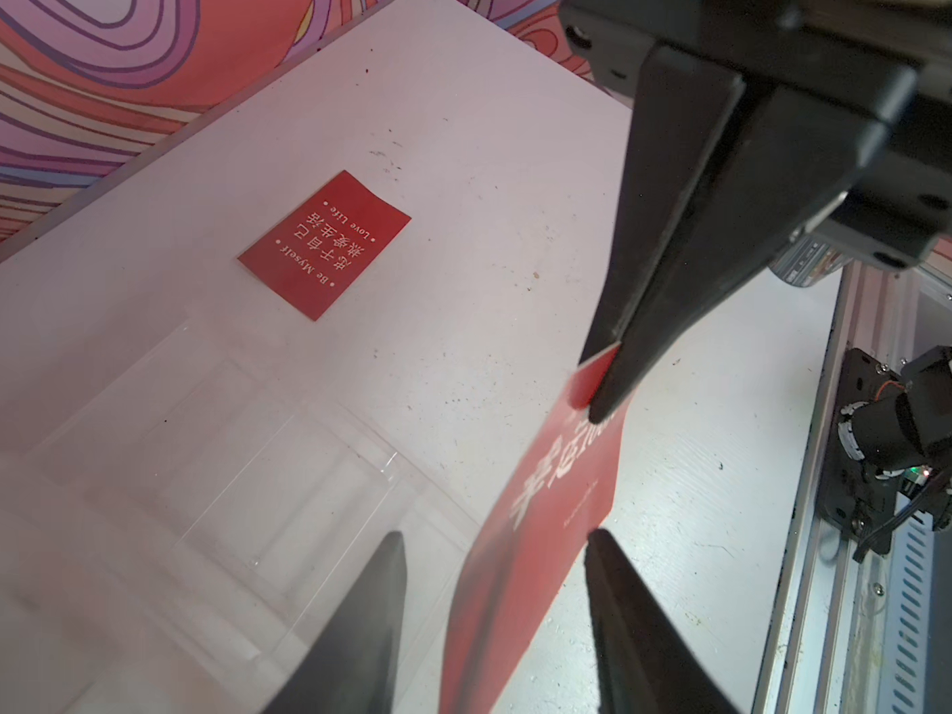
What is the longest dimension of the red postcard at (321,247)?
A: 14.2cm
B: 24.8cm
A
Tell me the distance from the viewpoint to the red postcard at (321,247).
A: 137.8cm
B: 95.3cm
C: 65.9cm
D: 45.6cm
D
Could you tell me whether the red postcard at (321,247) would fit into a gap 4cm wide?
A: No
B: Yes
A
